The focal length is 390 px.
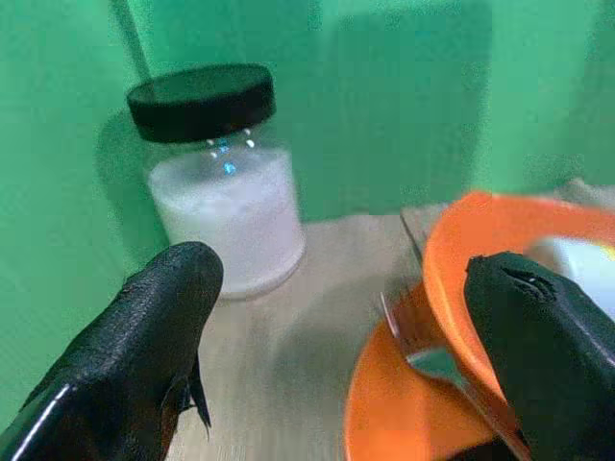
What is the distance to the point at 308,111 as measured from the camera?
30.6cm

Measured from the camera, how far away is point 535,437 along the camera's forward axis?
7.3 cm

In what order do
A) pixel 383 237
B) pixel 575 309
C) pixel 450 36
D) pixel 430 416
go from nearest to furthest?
pixel 575 309 → pixel 430 416 → pixel 450 36 → pixel 383 237

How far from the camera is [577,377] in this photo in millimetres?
63

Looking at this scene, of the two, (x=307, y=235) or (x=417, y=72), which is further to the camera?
(x=307, y=235)

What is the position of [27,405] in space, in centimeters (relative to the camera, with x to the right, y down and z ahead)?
(-3.9, 2.4, 5.3)

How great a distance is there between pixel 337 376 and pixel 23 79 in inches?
9.42

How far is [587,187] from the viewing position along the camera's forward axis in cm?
36.7

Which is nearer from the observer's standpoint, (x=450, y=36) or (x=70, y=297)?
(x=70, y=297)

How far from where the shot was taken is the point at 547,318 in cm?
7.0

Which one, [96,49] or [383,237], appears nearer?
[96,49]

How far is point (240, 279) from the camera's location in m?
0.281

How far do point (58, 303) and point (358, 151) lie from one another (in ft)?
0.784

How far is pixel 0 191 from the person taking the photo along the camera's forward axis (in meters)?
0.190

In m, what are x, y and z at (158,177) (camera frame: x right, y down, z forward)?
(-0.091, -0.031, 0.232)

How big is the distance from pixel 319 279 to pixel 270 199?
8.1 centimetres

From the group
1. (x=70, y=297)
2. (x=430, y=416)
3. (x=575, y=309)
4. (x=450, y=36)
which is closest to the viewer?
(x=575, y=309)

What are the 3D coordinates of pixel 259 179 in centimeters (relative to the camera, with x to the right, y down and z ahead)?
(-3.4, -3.4, 26.6)

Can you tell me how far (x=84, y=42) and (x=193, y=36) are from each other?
68 mm

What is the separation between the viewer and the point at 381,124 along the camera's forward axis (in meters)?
0.318

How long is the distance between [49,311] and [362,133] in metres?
0.248

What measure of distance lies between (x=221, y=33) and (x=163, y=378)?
0.260 m

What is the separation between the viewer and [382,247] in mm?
334
